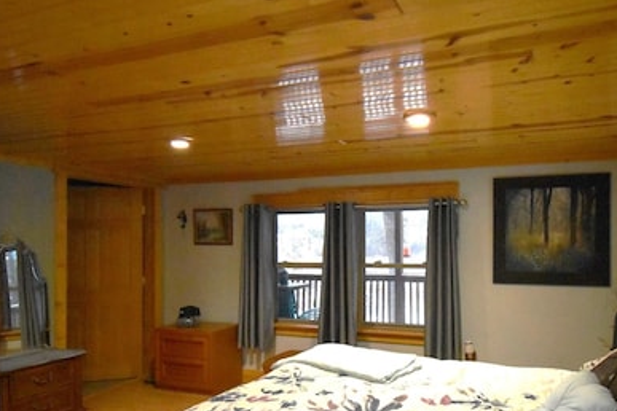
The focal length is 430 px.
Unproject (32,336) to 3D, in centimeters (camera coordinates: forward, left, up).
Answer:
(384, 222, -111)

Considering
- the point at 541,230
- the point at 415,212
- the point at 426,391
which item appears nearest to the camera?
the point at 426,391

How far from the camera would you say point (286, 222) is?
4580 mm

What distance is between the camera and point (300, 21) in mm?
1454

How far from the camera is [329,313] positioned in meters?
3.98

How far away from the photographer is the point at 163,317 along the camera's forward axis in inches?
197

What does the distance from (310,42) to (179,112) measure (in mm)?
1144

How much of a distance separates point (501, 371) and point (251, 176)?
3.10m

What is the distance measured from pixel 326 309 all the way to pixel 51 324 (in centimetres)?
235

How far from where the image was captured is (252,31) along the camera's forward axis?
5.08ft

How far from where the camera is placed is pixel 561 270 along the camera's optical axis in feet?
10.4

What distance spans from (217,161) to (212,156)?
205mm

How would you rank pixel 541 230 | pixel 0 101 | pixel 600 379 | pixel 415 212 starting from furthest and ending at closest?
pixel 415 212, pixel 541 230, pixel 0 101, pixel 600 379

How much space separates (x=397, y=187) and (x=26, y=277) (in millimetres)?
3172

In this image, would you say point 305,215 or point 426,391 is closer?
point 426,391

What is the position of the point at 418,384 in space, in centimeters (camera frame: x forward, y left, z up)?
(209, -58, -94)

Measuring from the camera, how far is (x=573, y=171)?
3.21 m

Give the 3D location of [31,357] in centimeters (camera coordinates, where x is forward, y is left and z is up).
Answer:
(355, 207, -119)

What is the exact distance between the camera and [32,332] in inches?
151

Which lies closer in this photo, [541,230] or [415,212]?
[541,230]

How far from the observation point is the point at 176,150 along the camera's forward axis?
350 cm

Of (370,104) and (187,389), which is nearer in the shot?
(370,104)

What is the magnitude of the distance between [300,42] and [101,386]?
14.4 feet
